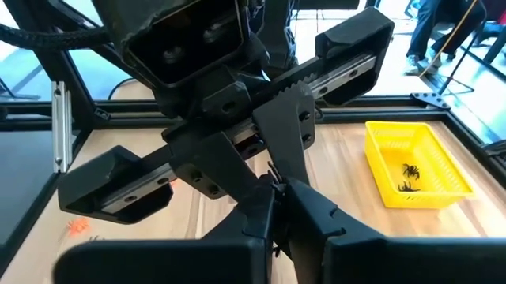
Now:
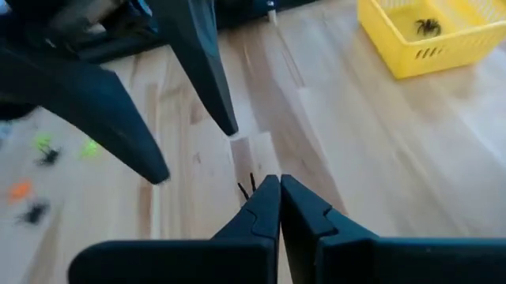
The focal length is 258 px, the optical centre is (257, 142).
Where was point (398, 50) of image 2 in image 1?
[390, 191]
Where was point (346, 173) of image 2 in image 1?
hidden
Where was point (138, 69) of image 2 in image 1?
hidden
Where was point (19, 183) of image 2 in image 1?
[79, 218]
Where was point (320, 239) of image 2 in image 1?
on the gripper
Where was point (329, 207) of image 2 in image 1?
on the gripper
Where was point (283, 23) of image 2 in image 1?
hidden
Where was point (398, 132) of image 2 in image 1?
hidden
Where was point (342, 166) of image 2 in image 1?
hidden
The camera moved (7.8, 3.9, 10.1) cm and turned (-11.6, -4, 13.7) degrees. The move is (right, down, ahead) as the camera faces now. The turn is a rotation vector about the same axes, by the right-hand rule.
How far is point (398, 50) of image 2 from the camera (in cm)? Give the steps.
Same point in image 1: (390, 191)
Lens distortion: small
Without the rotation = (390, 191) rotated by (11.6, 4, -13.7) degrees = (415, 103)
Disparity in y = 103 - 50 = 53 px
Pixels from centre = 103 - 142 = -39 px
Depth = (focal length × move down - pixels from centre × move ahead) / disparity = (258 × 3.9 - (-39) × 10.1) / 53 = (1006.2 - (-393.9)) / 53 = 1400.1 / 53 = 26.4 cm
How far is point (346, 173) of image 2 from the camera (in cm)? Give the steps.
Same point in image 1: hidden, so can't triangulate
Depth by eye ≈ 23.5 cm
